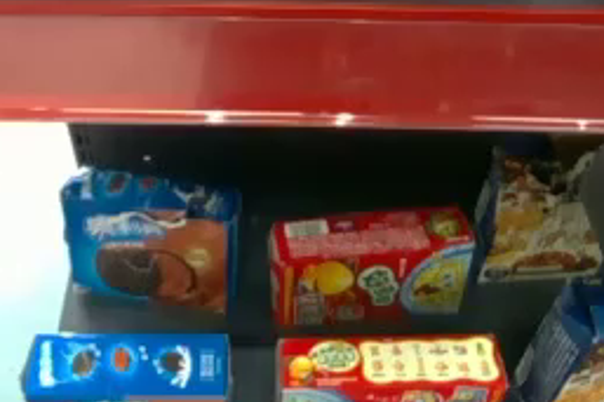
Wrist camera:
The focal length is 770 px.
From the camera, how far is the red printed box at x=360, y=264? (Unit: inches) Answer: Around 22.9 inches
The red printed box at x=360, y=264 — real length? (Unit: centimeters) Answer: Around 15.4 centimeters
